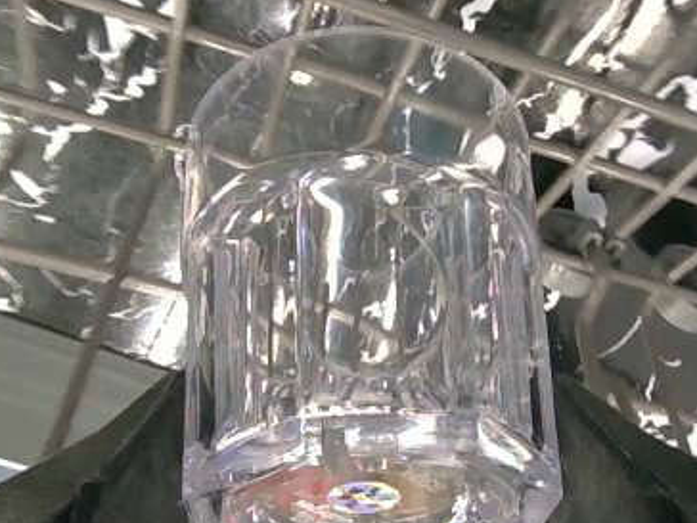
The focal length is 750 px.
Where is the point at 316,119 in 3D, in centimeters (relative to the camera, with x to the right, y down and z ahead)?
(-0.6, -2.6, 13.9)

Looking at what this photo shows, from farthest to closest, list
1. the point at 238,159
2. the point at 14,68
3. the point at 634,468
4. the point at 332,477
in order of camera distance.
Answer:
the point at 14,68 → the point at 238,159 → the point at 332,477 → the point at 634,468

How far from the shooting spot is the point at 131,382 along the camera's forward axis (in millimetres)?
367

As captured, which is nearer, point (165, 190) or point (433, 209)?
point (433, 209)

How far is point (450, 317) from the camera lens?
12.3cm

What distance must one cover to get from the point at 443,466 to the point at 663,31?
0.176 meters

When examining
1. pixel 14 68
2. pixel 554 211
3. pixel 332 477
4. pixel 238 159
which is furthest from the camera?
pixel 554 211

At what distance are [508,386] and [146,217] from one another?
210mm

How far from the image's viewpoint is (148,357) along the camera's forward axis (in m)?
0.357

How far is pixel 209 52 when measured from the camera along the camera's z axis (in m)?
0.250

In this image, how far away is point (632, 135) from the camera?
0.257 metres

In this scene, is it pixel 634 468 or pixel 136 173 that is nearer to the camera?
pixel 634 468

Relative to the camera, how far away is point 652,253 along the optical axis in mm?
284

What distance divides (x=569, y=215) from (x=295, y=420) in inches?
7.60

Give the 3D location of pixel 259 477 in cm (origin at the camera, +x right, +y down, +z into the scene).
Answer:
(-1.4, 3.4, 11.6)

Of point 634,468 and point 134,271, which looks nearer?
point 634,468

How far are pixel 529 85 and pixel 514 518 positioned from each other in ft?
0.533

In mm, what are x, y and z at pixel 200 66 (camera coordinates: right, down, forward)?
(-49, -65, 254)

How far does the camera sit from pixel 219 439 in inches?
4.61

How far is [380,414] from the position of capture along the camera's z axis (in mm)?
113

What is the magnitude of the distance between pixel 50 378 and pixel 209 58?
7.79 inches

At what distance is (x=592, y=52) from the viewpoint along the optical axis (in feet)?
0.782

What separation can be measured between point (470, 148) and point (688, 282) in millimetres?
177
